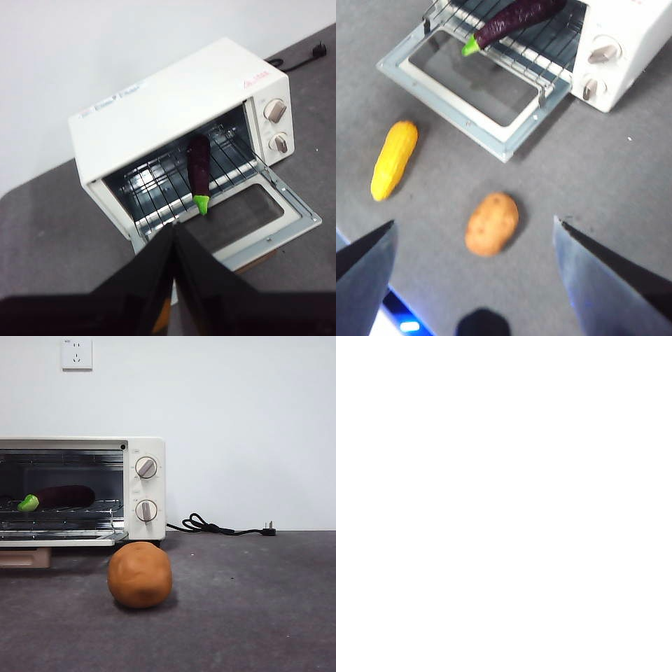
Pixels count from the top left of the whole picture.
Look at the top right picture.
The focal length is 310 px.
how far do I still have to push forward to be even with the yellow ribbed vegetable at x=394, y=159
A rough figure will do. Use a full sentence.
Along the gripper's pointing direction, the yellow ribbed vegetable at x=394, y=159 lies ahead of the fingertips by 14 in.
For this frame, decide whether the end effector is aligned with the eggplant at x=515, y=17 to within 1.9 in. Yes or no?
No.
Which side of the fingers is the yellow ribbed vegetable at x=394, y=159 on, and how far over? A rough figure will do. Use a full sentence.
Taken left-right from the claw, the yellow ribbed vegetable at x=394, y=159 is located 5 in left.
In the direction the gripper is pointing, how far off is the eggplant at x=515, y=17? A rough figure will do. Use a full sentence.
Measured along the approach axis, the fingertips are short of the eggplant at x=515, y=17 by 15 in.
